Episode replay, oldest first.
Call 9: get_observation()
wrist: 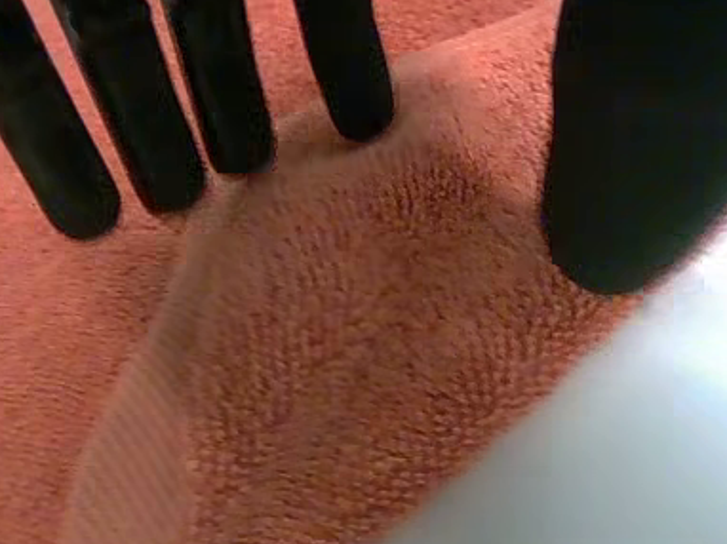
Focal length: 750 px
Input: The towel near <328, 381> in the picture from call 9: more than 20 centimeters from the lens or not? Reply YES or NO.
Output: NO
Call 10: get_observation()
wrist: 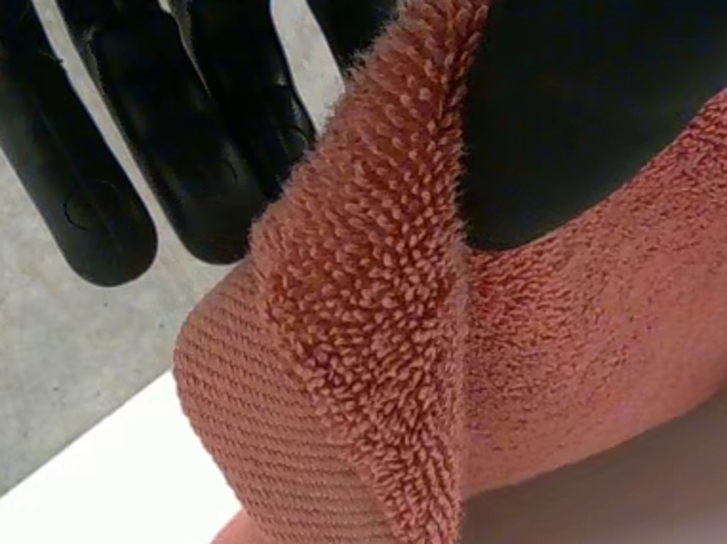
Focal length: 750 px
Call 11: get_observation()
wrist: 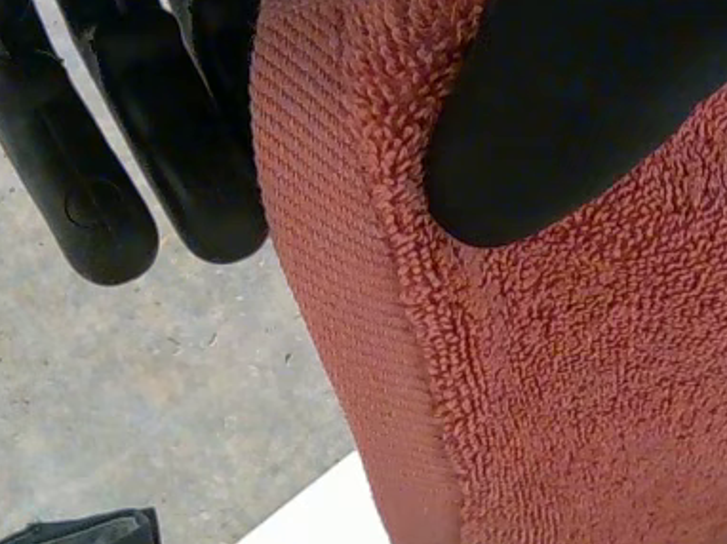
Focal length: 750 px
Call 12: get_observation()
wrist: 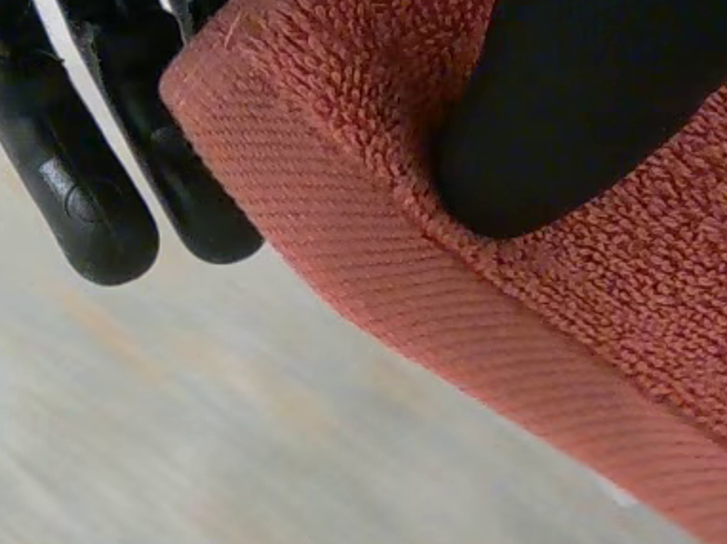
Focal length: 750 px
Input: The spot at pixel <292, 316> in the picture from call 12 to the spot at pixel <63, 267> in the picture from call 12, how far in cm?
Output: 17.9 centimeters
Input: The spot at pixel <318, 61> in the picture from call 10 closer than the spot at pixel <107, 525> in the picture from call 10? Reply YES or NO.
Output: NO
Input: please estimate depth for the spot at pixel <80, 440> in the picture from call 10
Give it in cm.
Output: 65.4 centimeters
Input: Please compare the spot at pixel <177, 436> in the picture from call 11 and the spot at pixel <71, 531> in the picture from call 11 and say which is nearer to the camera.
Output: the spot at pixel <71, 531> in the picture from call 11
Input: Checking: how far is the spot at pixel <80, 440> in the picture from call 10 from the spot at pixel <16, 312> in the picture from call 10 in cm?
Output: 12.9 centimeters
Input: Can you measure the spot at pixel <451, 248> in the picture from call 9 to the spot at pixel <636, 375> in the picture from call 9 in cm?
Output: 4.2 centimeters
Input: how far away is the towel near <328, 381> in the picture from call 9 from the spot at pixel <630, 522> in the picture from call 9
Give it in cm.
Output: 5.7 centimeters
